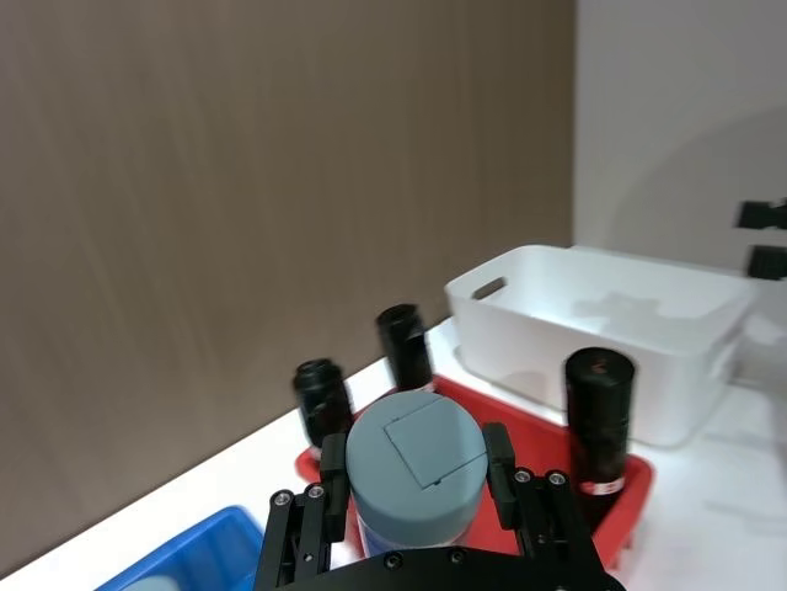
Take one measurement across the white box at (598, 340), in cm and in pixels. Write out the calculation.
True span ≈ 30.0 cm
Opposite edges: (453, 311), (731, 368)
Span in the image = √((731 − 453)² + (368 − 311)²) = 284 px
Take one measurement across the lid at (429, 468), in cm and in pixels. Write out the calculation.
True span ≈ 4.7 cm
Opposite edges: (347, 468), (486, 468)
Span in the image = 486 − 347 = 139 px
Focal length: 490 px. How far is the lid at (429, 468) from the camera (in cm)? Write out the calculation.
Distance from the camera = focal length × true span / span in the image = 490 × 4.7 / 139 = 16.6 cm
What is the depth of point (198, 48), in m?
0.441
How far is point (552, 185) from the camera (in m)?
0.893
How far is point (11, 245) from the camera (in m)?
0.377
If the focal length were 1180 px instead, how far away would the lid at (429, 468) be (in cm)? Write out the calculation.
Distance from the camera = focal length × true span / span in the image = 1180 × 4.7 / 139 = 39.9 cm
